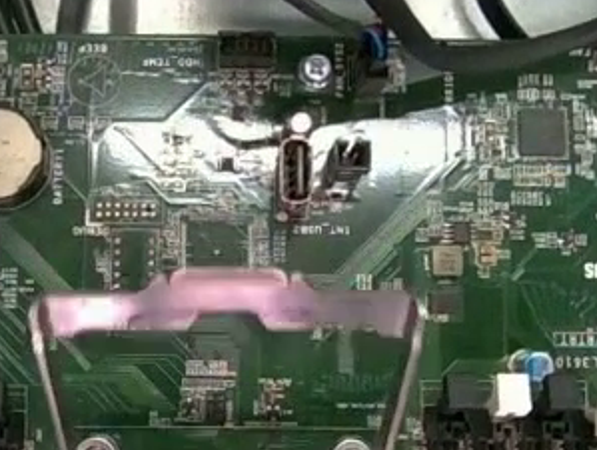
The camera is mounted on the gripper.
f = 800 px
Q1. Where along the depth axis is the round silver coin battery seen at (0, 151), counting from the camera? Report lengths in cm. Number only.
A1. 17.1

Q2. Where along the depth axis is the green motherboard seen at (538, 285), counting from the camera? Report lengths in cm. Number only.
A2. 18.4

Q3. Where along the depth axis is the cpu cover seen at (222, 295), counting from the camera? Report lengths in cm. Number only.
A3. 17.5

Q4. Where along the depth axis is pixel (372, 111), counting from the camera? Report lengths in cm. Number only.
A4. 18.9

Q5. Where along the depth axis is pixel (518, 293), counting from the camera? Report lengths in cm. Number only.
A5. 18.3

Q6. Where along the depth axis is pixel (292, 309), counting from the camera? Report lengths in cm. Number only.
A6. 17.6

